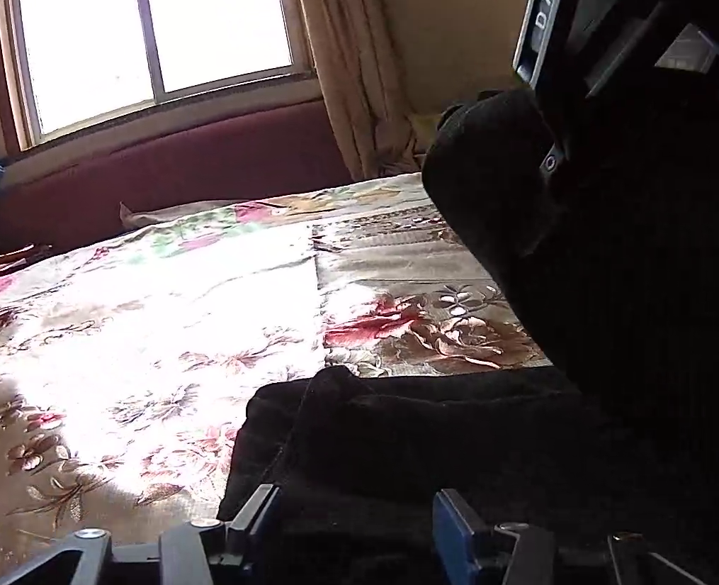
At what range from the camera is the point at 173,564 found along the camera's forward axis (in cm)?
8.1

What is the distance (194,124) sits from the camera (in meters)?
2.124

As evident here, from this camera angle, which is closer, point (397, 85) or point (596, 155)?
point (596, 155)

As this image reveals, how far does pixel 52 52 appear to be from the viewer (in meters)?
2.022

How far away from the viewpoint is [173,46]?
217.5cm

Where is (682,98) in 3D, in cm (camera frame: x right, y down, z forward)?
(9.7, -6.3, 13.2)

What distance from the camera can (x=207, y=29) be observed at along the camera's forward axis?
2.194 meters

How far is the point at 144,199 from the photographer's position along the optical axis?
79.58 inches

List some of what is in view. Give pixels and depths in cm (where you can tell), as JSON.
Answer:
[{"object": "window", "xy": [152, 10]}, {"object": "lifted cloth", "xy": [670, 238]}, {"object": "black pants", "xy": [492, 443]}, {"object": "floral satin bedspread", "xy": [103, 380], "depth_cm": 40.2}]

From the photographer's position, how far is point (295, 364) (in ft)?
1.278

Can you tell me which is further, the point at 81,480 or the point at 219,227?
the point at 219,227

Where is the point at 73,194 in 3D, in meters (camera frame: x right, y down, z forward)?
(-1.177, -0.446, 1.954)

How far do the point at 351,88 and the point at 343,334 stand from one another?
1930 mm

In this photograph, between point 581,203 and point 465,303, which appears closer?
point 581,203

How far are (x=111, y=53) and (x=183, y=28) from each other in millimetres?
354

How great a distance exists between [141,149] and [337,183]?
0.833 m

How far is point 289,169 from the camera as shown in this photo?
214.2 cm

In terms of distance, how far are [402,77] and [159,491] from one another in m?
2.272
